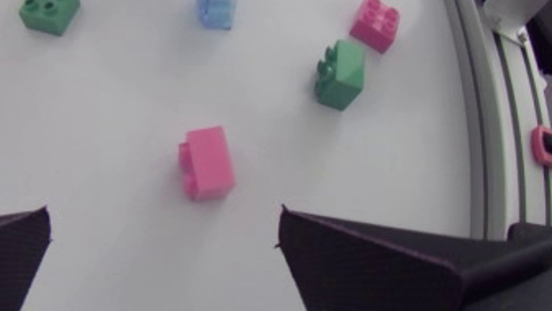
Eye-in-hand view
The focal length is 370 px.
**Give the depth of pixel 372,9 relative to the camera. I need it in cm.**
25.9 centimeters.

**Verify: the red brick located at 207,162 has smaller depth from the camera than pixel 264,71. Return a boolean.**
True

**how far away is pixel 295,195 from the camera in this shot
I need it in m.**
0.222 meters.

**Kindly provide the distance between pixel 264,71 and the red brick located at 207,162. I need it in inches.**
3.5 inches.

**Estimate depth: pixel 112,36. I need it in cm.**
22.0 centimeters.

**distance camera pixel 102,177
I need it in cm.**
19.3 centimeters.

